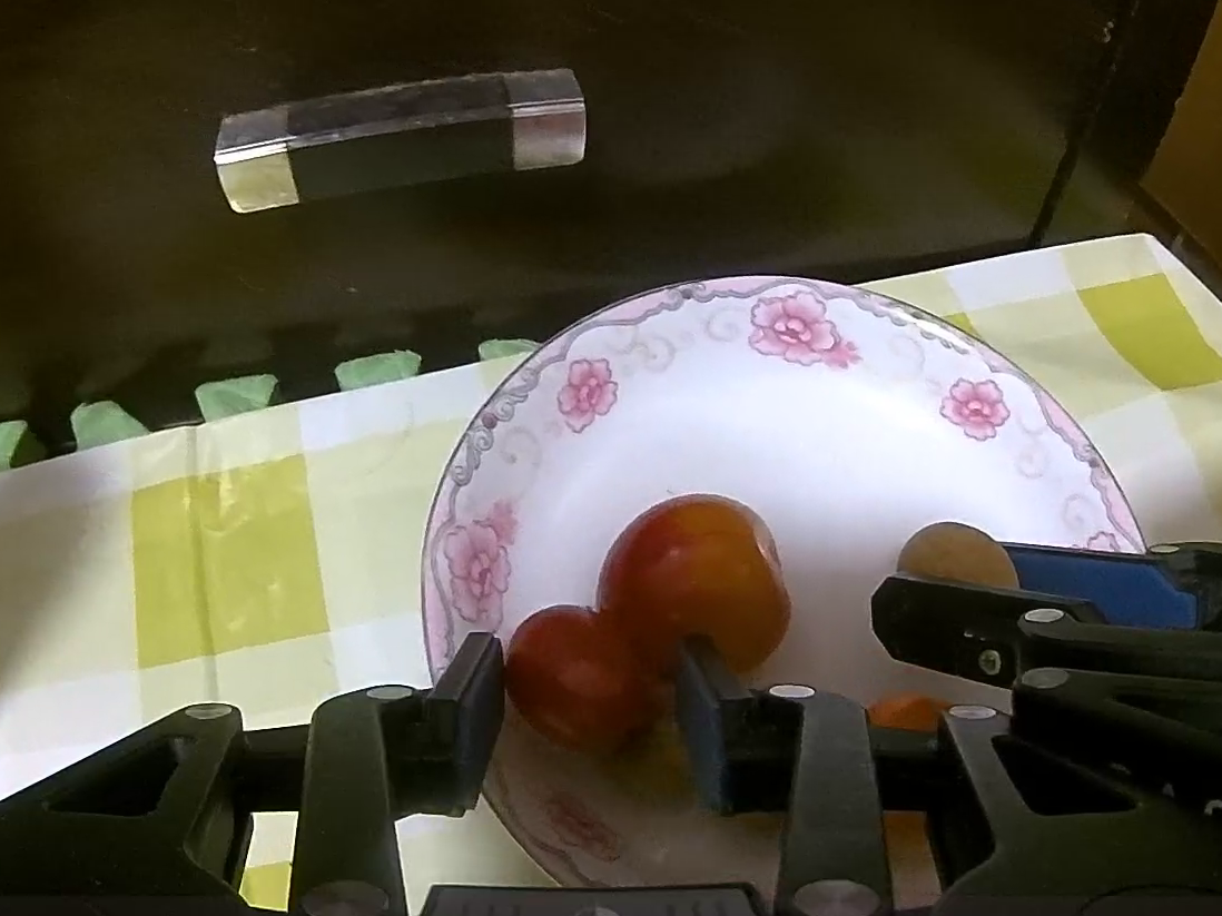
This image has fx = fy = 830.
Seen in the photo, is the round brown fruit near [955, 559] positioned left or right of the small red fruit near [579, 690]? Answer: right
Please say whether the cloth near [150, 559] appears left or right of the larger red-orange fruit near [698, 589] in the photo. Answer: left
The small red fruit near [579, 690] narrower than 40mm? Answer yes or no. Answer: Yes
